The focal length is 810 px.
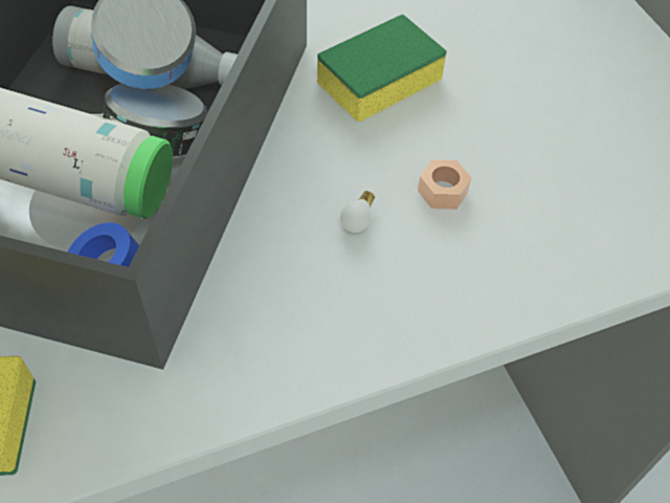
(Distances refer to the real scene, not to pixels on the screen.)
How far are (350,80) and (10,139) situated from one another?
298mm

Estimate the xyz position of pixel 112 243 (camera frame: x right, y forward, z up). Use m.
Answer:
(-0.171, 0.624, 0.006)

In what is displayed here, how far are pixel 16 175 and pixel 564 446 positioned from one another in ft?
3.42

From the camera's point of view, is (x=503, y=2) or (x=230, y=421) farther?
(x=503, y=2)

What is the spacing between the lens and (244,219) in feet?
2.26

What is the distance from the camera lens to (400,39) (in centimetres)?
77.5

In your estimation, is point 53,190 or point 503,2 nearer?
point 53,190

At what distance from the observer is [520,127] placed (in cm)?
76.2

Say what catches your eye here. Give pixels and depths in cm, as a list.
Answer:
- bulb (357, 213): 66.5 cm
- nut (448, 175): 71.2 cm
- can (143, 40): 67.0 cm

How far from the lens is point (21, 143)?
23.70 inches

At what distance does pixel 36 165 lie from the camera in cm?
60.5

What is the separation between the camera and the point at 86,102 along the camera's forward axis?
761 mm

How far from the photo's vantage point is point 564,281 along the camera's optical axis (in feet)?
2.17

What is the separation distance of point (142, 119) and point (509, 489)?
0.99 m

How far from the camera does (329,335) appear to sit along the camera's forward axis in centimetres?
62.6

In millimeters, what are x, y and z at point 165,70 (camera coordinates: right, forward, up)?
(-140, 672, 149)

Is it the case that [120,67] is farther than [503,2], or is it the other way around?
[503,2]

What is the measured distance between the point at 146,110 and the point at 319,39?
0.786 ft
